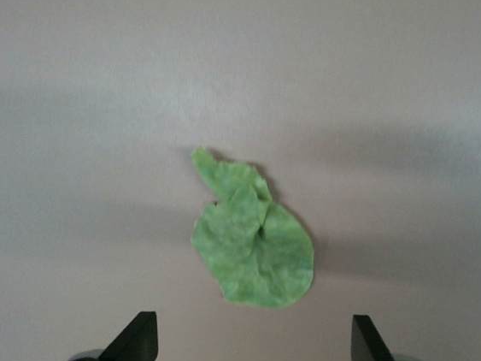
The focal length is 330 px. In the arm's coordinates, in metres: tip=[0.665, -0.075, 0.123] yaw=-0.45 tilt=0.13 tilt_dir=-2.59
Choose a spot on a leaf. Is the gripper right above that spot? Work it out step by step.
Leaf: pixel (251, 244)
Going straight down, the gripper lands at: (273, 250)
Error right in the picture: about -0.019 m
Error up in the picture: about 0.005 m
Picture right, in the arm's axes = (cos(yaw), sin(yaw)) = (cos(-0.45), sin(-0.45)) = (0.900, -0.435)
Picture up, in the arm's axes = (-sin(yaw), cos(yaw)) = (0.435, 0.900)
Move = error right * picture right + error up * picture up = -0.019 * (0.900, -0.435) + 0.005 * (0.435, 0.900) = (-0.015, 0.013) m
Goal = tip + move = (0.665, -0.075) + (-0.015, 0.013) = (0.650, -0.062) m
Distance to move = sqrt((-0.015)^2 + 0.013^2) = 0.01985 m
Lined up (within 0.02 m)? 0.01985 < 0.02, so yes
